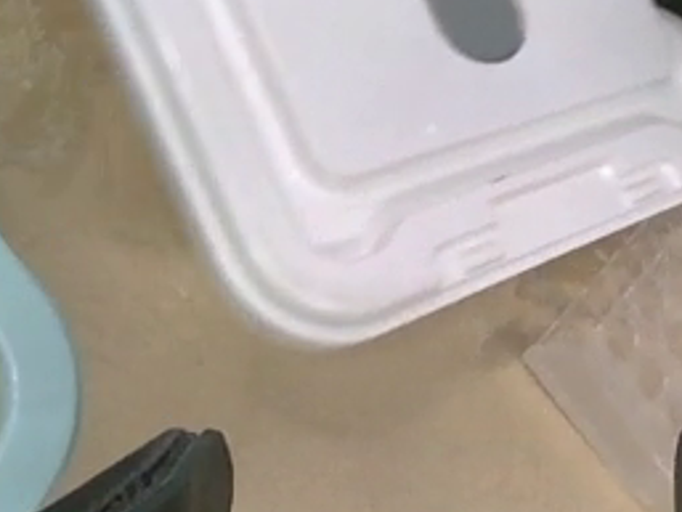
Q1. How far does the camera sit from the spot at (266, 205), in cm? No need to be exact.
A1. Approx. 29 centimetres.

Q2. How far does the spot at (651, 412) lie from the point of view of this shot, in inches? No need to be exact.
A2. Approx. 16 inches.

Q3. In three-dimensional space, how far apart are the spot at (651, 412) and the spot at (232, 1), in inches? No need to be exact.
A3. Approx. 9 inches.

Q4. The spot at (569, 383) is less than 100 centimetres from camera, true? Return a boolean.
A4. True

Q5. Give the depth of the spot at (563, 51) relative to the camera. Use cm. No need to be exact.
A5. Approx. 36 centimetres.

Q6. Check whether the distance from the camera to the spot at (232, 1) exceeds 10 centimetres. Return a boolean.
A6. True

